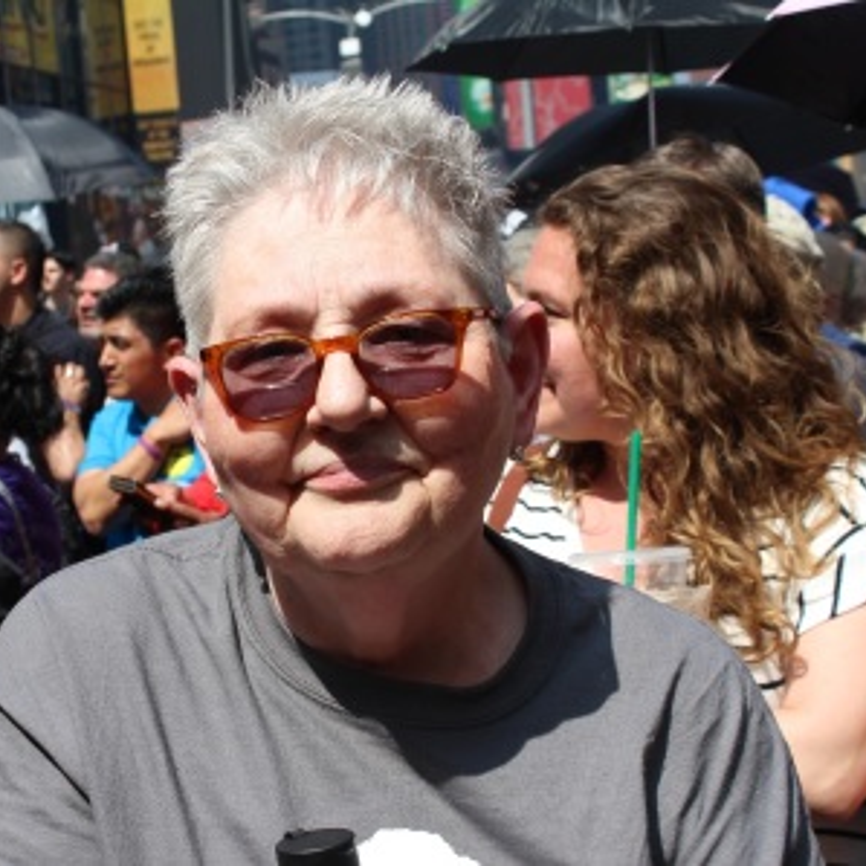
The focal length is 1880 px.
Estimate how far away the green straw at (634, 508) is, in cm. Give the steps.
Endpoints: (635, 429), (630, 585)
Physical size ≈ 24.1 cm
Size in the image = sqrt((635 - 630)^2 + (585 - 429)^2) = 156 px
Distance from the camera = focal length * physical size / size in the image = 1880 * 24.1 / 156 = 290.4 cm
